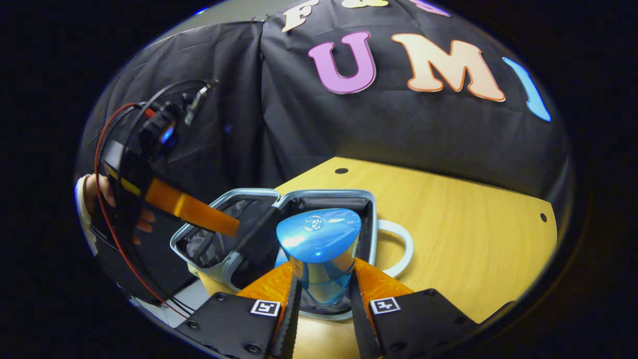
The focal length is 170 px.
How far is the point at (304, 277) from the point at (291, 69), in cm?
93.1 centimetres
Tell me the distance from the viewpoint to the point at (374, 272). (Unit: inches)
4.0 inches
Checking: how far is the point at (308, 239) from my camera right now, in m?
0.073 metres
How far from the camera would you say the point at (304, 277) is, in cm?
8.1 centimetres
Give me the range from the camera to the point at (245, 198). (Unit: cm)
48.0 centimetres
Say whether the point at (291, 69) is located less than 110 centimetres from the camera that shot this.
yep
